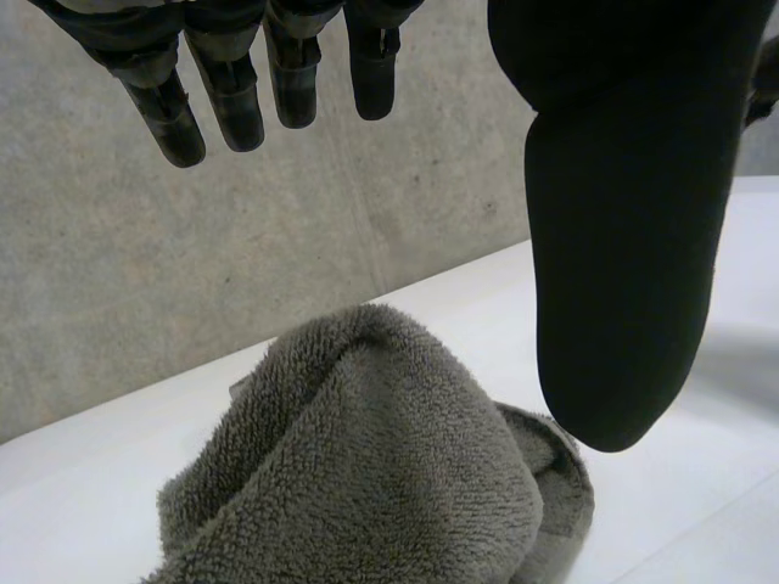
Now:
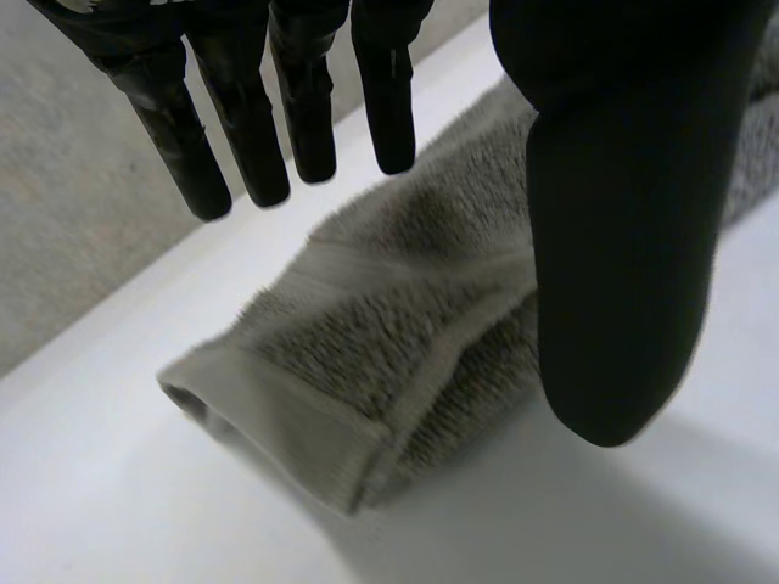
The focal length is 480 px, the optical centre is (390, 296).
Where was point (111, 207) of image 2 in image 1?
[198, 307]
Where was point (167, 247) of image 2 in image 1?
[229, 351]
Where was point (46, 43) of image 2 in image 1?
[203, 176]
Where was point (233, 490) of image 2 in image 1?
out of view
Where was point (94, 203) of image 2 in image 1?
[186, 300]
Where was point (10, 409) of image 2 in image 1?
[50, 461]
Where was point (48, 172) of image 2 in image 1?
[161, 268]
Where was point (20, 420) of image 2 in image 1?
[56, 477]
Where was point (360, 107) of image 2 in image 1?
[430, 278]
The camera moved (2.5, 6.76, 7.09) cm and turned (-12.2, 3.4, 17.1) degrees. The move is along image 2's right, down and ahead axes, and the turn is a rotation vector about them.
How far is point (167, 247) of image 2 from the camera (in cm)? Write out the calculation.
Match in image 1: (229, 351)
Lens distortion: small
With the camera's turn undone = (229, 351) rotated by (12.2, -3.4, -17.1) degrees = (208, 300)
Shift in y = 300 − 247 = 53 px
Pixels from centre = 300 − 296 = 4 px
Depth = (focal length × move down − pixels from centre × move ahead) ÷ shift = (480 × 6.76 − 4 × 7.09) ÷ 53 = (3244.8 − 28.36) ÷ 53 = 3216.44 ÷ 53 = 60.7 cm
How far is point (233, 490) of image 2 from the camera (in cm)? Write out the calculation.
Match in image 1: out of view, so can't triangulate
Estimated depth ≈ 27.7 cm
